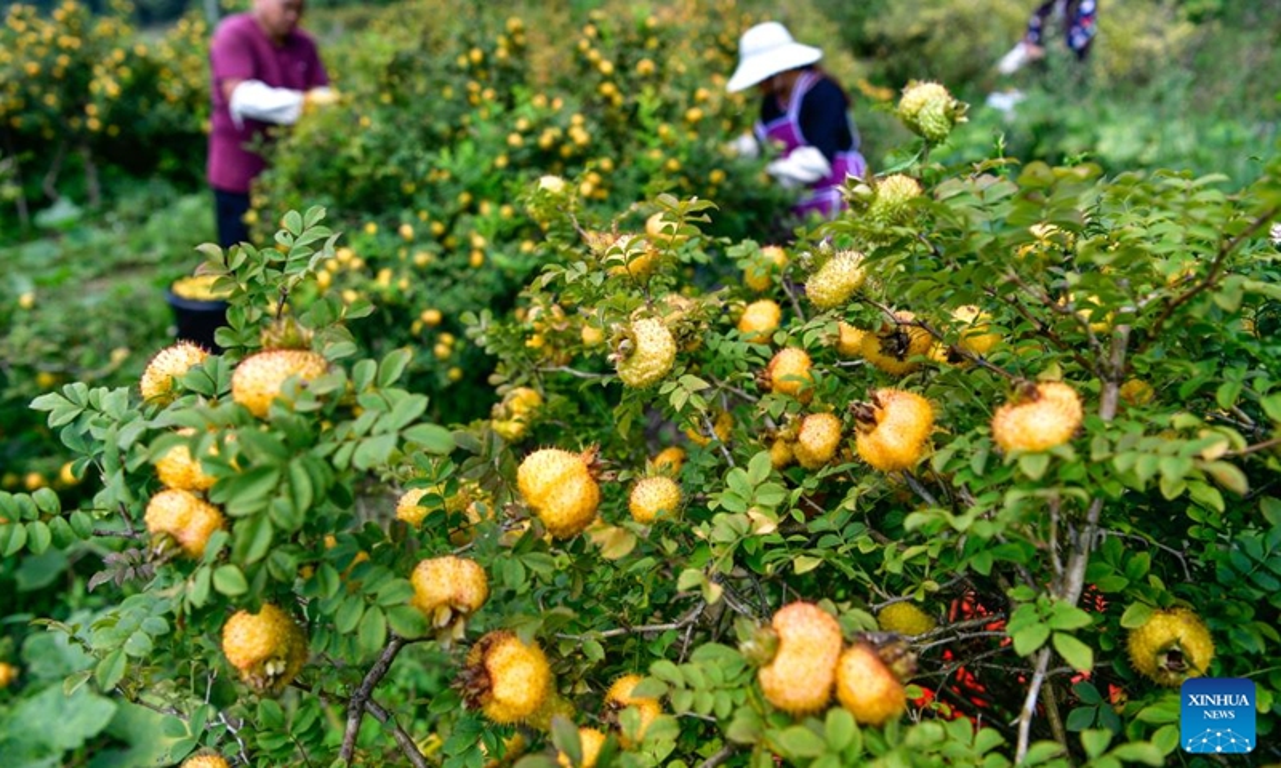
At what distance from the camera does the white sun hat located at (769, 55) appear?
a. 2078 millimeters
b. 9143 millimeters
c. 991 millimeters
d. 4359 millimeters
d.
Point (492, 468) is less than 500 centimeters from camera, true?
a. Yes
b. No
a.
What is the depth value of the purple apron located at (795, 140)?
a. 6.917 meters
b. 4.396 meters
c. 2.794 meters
b.
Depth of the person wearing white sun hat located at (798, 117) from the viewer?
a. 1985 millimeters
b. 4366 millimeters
b.
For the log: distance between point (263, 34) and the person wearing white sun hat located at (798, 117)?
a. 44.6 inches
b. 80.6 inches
b.
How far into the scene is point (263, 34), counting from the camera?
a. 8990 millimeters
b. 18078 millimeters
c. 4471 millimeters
c.
